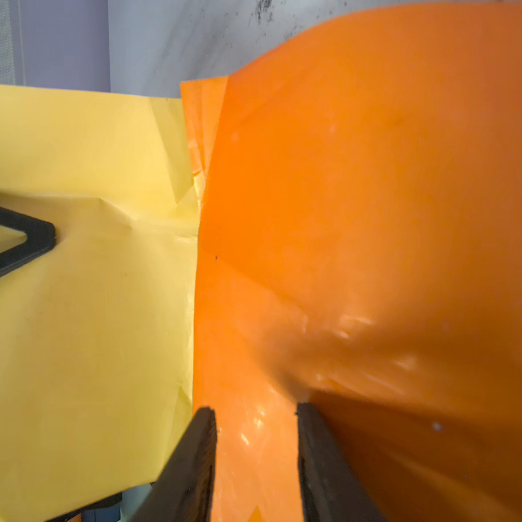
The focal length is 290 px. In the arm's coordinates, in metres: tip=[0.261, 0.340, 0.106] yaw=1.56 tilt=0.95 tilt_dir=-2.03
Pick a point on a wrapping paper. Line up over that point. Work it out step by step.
Wrapping paper: at (387, 296)
Going straight down, the gripper lands at: (285, 406)
Offset right in the picture ~ 0.031 m
Offset up in the picture ~ 0.041 m
Picture right, in the arm's axes = (cos(yaw), sin(yaw)) = (cos(1.56), sin(1.56)) = (0.011, 1.000)
Picture up, in the arm's axes = (-sin(yaw), cos(yaw)) = (-1.000, 0.011)
Move = offset right * picture right + offset up * picture up = 0.031 * (0.011, 1.000) + 0.041 * (-1.000, 0.011) = (-0.041, 0.031) m
Goal = tip + move = (0.261, 0.340) + (-0.041, 0.031) = (0.220, 0.371) m
Distance to move = sqrt((-0.041)**2 + 0.031**2) = 0.051 m
Lined up already (within 0.02 m)? 0.051 >= 0.02, so no
